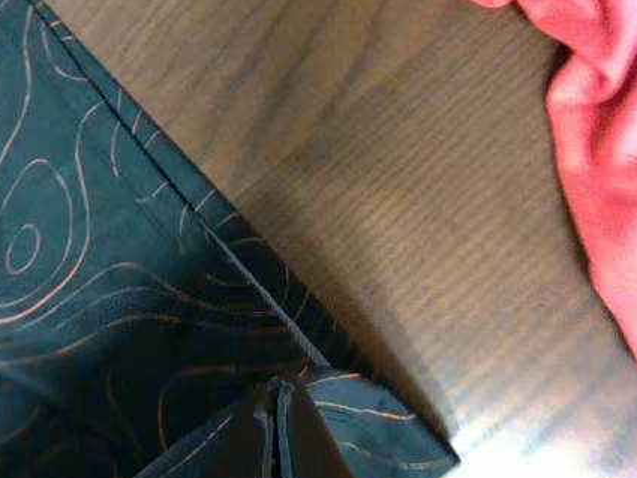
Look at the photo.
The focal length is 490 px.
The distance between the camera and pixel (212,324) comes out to 21.9 cm.
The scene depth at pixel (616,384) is 19.9 cm.
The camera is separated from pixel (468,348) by 20.6 cm.
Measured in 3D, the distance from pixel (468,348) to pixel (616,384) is 5.6 cm.
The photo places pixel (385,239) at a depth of 21.1 cm.
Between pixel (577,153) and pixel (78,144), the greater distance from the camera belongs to pixel (78,144).
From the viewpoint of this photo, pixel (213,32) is 22.3 cm away.
